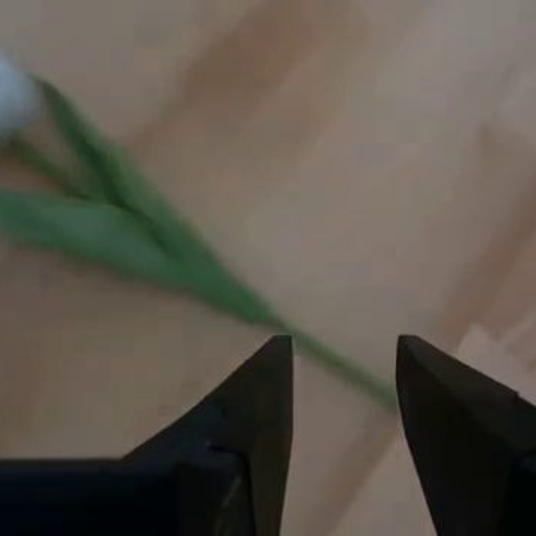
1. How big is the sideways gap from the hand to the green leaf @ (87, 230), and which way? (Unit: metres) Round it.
left: 0.08 m
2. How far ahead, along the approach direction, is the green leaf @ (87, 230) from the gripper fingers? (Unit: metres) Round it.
0.05 m
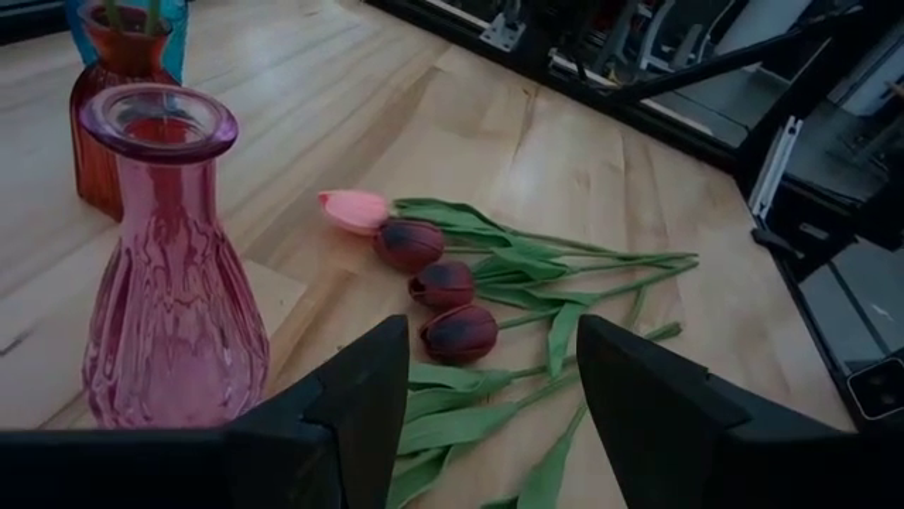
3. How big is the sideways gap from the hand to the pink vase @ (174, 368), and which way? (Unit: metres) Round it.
left: 0.11 m
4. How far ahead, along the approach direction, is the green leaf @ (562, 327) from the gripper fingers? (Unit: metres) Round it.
0.20 m
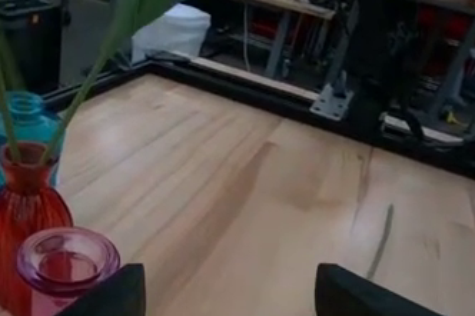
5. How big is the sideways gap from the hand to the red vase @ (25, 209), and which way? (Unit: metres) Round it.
left: 0.12 m
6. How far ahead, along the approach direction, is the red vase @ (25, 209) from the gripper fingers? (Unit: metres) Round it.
0.18 m
